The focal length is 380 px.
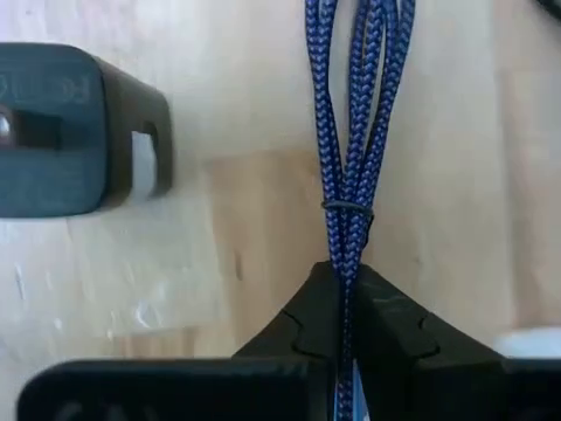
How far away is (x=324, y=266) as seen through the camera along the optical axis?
0.341ft

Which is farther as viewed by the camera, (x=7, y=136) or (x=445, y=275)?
(x=445, y=275)

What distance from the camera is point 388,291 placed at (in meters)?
0.083

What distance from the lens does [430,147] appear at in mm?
110

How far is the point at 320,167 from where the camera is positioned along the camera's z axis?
0.107m

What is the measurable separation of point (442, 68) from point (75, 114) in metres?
0.096

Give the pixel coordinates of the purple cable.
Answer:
(358,108)

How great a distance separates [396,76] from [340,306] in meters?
0.065

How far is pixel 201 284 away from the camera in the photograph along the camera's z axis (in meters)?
0.116

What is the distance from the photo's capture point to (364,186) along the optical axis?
104 mm

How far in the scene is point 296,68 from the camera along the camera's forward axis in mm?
111

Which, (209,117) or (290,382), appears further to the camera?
(209,117)

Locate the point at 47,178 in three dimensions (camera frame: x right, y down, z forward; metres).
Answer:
(-0.044, -0.006, 0.075)

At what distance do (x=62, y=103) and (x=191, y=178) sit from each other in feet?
0.141

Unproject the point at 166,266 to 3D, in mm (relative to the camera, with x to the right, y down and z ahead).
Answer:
(-34, 17, 116)

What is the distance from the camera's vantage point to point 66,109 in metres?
0.075

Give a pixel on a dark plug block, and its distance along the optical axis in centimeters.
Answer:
(32, 130), 7.0 centimeters

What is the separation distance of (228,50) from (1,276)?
9.5 cm

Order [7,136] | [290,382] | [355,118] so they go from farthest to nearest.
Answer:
1. [355,118]
2. [7,136]
3. [290,382]
